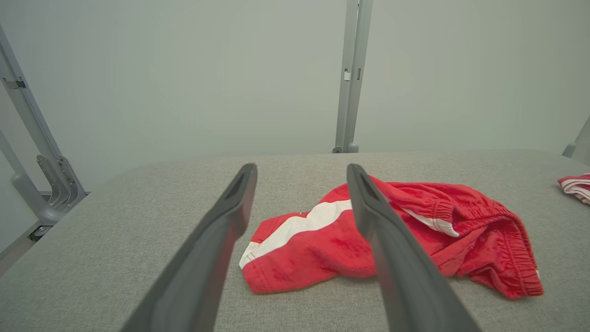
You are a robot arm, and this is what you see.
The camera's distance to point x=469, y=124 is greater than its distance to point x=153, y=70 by 16.0 centimetres.
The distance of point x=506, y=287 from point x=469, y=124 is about 77.4 centimetres.
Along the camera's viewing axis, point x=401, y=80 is 72.0 centimetres out.
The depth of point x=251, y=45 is 63.6 centimetres.
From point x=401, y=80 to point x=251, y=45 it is 47.7 centimetres.
